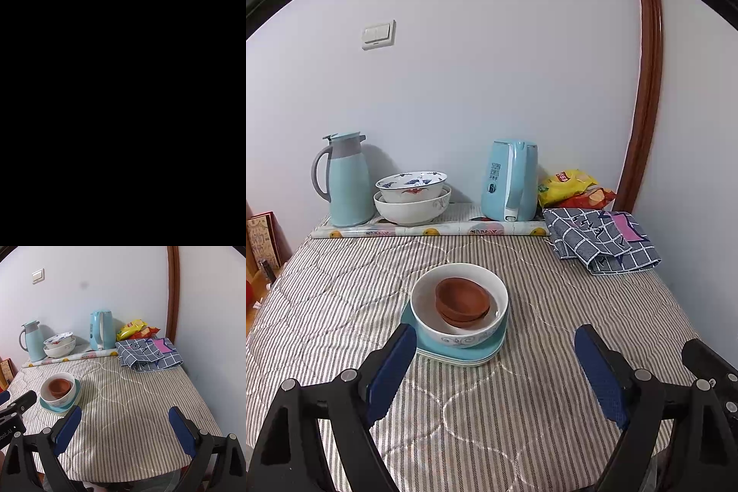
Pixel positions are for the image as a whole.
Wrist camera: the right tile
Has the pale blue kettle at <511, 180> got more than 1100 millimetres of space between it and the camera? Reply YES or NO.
NO.
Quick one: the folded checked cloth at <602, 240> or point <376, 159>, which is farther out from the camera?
point <376, 159>
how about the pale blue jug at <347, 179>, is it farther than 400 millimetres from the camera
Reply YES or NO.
YES.
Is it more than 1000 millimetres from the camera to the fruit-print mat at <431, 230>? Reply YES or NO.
NO.
